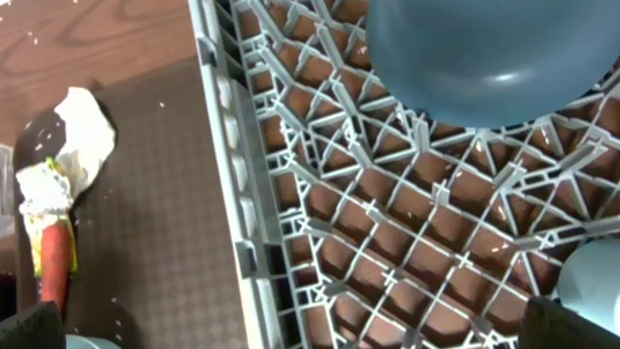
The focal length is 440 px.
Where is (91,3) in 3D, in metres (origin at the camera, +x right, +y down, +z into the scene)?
(-0.291, -0.228, 0.574)

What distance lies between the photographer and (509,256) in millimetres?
373

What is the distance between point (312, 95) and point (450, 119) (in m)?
0.152

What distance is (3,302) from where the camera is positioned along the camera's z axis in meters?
0.504

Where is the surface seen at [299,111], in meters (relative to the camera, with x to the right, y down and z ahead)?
(-0.011, -0.064, 0.450)

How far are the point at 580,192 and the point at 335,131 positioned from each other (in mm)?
217

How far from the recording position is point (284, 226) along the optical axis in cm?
42.9

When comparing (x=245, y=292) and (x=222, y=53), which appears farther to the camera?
(x=222, y=53)

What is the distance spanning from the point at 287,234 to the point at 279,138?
3.92 inches

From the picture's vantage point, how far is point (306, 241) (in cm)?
42.3

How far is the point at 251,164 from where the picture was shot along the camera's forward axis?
406 mm

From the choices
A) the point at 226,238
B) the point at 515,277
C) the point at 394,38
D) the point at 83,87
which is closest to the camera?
the point at 394,38

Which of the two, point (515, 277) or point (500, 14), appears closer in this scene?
point (500, 14)

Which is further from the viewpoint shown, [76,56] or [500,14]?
[76,56]

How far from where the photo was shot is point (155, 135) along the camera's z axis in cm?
50.0

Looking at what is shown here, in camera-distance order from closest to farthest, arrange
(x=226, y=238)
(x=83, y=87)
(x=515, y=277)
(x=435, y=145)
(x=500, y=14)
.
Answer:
(x=500, y=14) → (x=515, y=277) → (x=435, y=145) → (x=226, y=238) → (x=83, y=87)

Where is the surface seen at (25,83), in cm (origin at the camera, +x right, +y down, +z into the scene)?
(-38.5, -12.4, 57.8)

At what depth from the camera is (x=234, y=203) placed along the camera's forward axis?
13.95 inches

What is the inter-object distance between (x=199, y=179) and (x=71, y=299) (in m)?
0.206

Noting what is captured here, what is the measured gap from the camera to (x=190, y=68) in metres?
0.504

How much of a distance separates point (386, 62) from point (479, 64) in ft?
0.241

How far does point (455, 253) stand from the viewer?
15.05 inches

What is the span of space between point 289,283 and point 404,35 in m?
0.239
